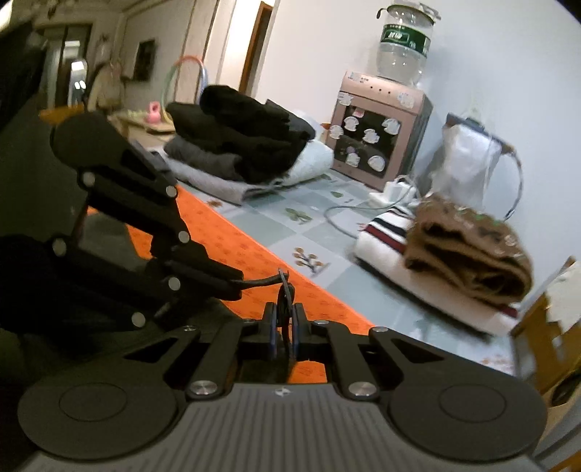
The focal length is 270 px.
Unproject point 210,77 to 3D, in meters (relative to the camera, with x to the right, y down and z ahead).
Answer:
(-0.767, -1.770, 2.417)

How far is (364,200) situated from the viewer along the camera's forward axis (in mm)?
686

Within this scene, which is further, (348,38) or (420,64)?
(348,38)

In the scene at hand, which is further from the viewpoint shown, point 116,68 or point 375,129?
point 116,68

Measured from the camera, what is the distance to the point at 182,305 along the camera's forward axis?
143mm

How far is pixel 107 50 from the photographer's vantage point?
296.9 centimetres

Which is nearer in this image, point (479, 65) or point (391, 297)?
point (391, 297)

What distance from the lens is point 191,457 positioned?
32 mm

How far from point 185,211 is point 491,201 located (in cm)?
93.9

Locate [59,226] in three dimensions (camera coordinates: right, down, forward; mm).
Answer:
(-102, -9, 94)

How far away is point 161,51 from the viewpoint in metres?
2.69

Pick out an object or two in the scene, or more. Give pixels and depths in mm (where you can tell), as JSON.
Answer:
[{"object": "water dispenser", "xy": [377, 127]}, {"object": "pale patterned mat", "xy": [326, 232], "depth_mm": 469}, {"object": "brown knit", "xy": [468, 251], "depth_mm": 268}]

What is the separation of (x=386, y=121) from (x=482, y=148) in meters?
0.32

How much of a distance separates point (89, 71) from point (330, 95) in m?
4.56

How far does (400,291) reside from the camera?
0.36m

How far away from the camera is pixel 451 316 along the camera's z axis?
1.031 ft

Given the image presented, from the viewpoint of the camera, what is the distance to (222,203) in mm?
473

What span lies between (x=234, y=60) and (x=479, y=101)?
8.277 ft
